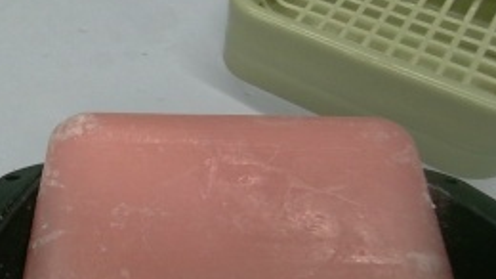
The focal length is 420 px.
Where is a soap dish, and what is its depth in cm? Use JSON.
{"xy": [422, 33], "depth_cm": 17.2}
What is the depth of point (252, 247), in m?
0.069
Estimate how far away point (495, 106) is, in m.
0.126
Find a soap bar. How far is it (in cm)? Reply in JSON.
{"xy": [239, 272], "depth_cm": 6.7}
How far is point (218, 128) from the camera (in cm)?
8.1
